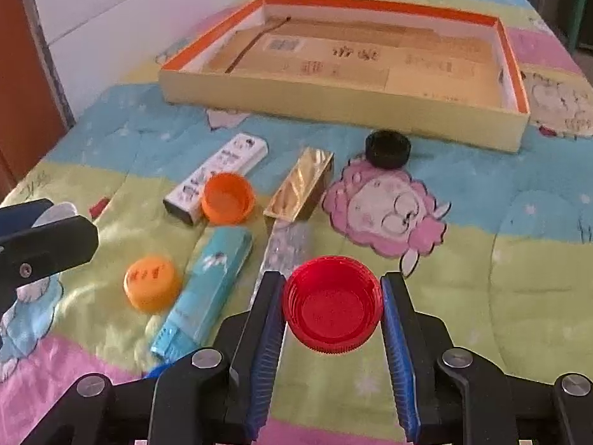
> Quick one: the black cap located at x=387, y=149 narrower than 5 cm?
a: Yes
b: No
a
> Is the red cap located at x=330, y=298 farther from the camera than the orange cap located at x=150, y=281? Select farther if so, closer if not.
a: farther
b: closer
b
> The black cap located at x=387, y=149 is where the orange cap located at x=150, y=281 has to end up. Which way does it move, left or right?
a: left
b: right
b
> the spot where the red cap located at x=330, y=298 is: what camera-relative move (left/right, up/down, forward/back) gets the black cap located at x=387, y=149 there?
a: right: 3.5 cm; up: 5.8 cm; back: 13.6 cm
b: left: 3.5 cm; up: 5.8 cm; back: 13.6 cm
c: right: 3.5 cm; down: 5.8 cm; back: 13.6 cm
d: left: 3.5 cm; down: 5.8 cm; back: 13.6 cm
d
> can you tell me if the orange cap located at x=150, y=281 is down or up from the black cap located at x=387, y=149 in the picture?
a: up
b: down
b
